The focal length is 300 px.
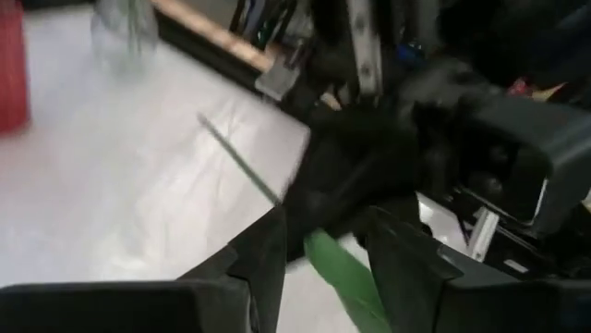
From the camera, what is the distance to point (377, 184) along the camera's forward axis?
0.464 ft

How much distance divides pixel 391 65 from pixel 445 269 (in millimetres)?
108

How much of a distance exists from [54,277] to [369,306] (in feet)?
0.728

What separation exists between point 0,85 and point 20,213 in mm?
101

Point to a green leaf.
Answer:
(343, 278)

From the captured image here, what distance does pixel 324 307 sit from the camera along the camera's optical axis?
0.957 ft

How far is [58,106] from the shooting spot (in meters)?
0.303

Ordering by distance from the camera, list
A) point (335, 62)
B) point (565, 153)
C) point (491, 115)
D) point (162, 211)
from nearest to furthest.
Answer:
point (565, 153) < point (491, 115) < point (162, 211) < point (335, 62)

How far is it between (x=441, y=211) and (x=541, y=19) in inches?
17.58

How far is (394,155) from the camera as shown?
0.450ft

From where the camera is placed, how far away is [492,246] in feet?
1.892

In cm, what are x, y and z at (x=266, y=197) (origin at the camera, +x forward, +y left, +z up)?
(35.5, 3.8, -3.3)

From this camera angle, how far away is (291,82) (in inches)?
21.67

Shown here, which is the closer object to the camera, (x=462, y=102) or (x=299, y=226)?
(x=299, y=226)

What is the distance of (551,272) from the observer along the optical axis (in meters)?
0.583

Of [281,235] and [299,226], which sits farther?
[299,226]

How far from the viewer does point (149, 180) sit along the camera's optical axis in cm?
29.6

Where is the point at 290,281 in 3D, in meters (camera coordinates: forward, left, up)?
(0.294, 0.008, -0.111)
